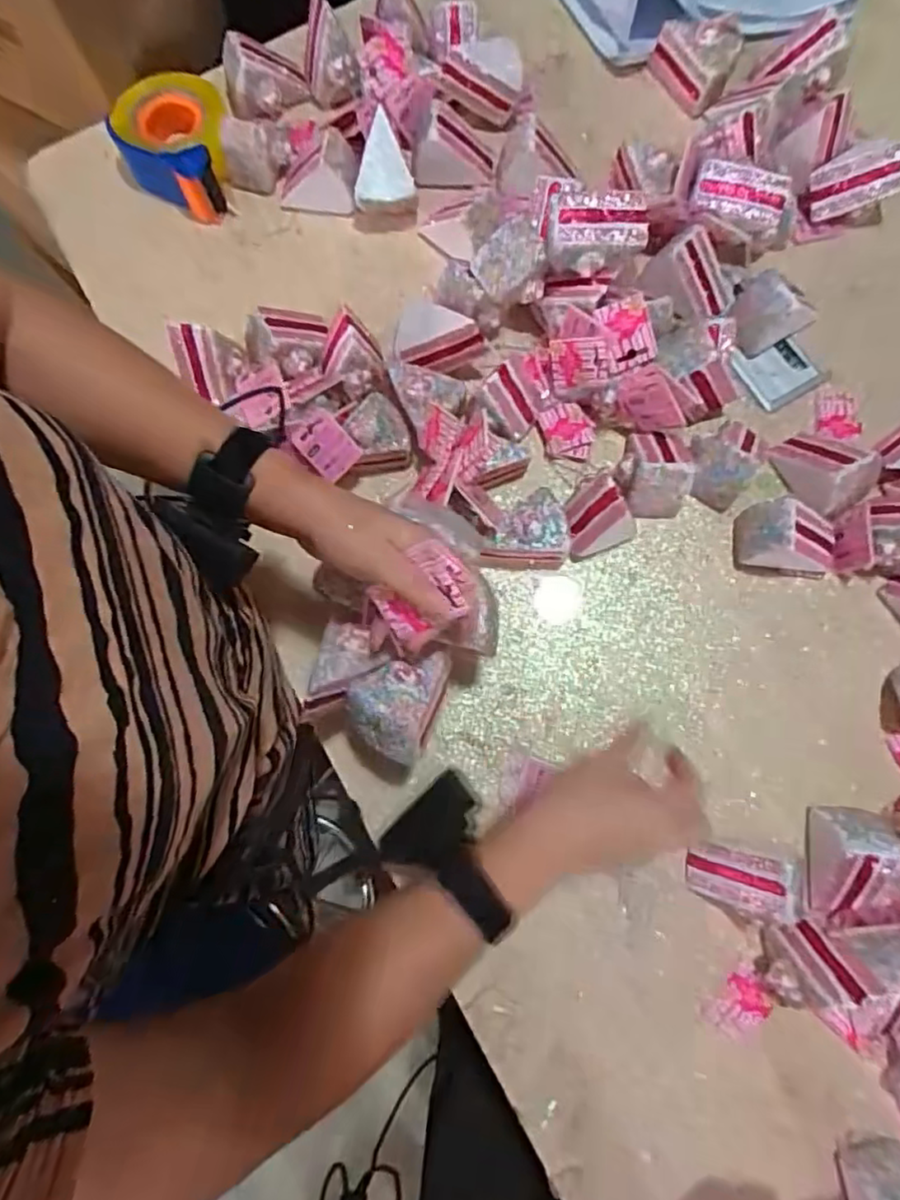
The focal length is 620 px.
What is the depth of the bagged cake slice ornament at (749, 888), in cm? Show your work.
Opposite edges: (685, 868), (799, 897)
True span ≈ 10.0 cm
Span in the image = √((799 - 685)² + (897 - 868)²) = 118 px
Distance = focal length × true span / span in the image = 620 × 10.0 / 118 = 52.5 cm
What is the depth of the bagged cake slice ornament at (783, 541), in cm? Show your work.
Opposite edges: (732, 536), (834, 536)
True span ≈ 9.6 cm
Span in the image = 834 - 732 = 102 px
Distance = focal length × true span / span in the image = 620 × 9.6 / 102 = 58.4 cm
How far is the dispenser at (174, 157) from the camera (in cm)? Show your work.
Opposite edges: (197, 75), (198, 221)
True span ≈ 16.5 cm
Span in the image = √((198 - 197)² + (221 - 75)²) = 146 px
Distance = focal length × true span / span in the image = 620 × 16.5 / 146 = 70.1 cm
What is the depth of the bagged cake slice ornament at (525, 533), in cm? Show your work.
Opposite edges: (481, 549), (569, 548)
True span ≈ 8.5 cm
Span in the image = √((569 - 481)² + (549 - 548)²) = 88 px
Distance = focal length × true span / span in the image = 620 × 8.5 / 88 = 59.9 cm
